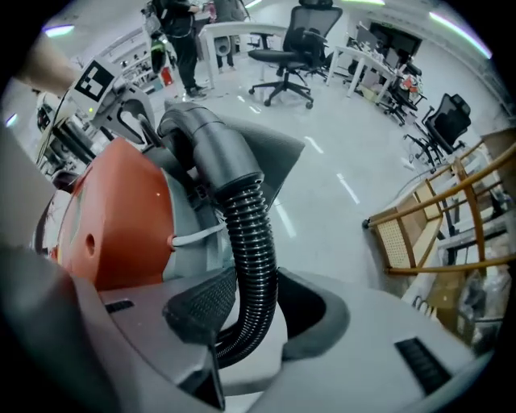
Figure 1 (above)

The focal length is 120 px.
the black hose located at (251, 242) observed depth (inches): 3.9
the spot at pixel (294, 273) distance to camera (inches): 3.6
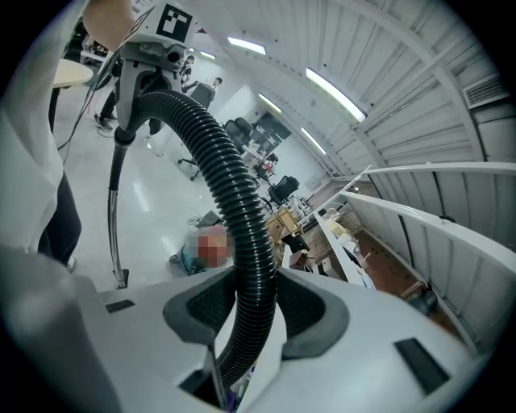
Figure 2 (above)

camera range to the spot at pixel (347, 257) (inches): 21.1
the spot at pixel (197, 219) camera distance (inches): 50.9
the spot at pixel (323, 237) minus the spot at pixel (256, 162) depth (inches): -80.6
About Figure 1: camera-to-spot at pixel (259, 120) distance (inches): 31.4
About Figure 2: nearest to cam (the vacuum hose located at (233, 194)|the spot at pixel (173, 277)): vacuum hose located at (233, 194)
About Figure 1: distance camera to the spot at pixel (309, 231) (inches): 18.8
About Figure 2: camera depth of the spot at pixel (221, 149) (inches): 4.0
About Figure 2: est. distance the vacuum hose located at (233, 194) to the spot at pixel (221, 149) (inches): 1.7
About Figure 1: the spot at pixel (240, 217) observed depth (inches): 3.9
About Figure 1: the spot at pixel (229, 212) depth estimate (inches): 4.0
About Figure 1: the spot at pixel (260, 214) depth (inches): 4.0
